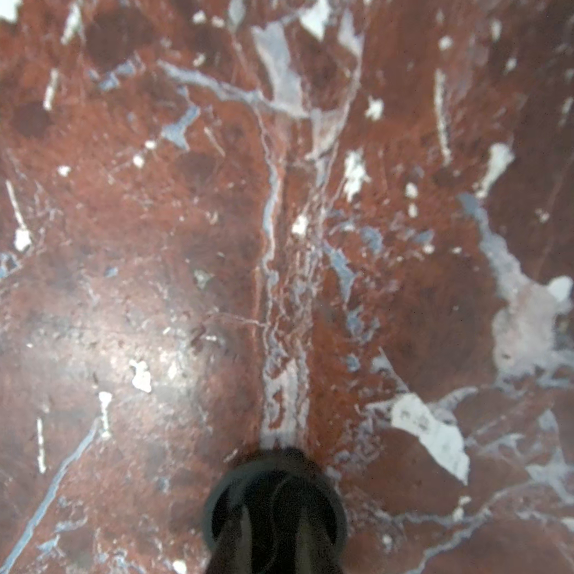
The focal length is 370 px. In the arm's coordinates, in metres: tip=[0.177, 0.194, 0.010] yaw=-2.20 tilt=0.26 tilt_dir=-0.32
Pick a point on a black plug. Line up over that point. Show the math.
Black plug: at (274, 548)
Spot straight below the gripper: (272, 522)
Offset right in the picture ≈ 0.001 m
Offset up in the picture ≈ -0.006 m
Picture right, in the arm's axes = (cos(yaw), sin(yaw)) = (cos(-2.20), sin(-2.20)) = (-0.589, -0.808)
Picture up, in the arm's axes = (-sin(yaw), cos(yaw)) = (0.808, -0.589)
Move = offset right · picture right + offset up · picture up = 0.001 · (-0.589, -0.808) + (-0.006) · (0.808, -0.589) = (-0.005, 0.003) m
New position = tip + move = (0.177, 0.194) + (-0.005, 0.003) = (0.172, 0.197) m
Distance to move = √((-0.005)² + 0.003²) = 0.006 m
Already lined up (within 0.02 m)? 0.006 < 0.02, so yes
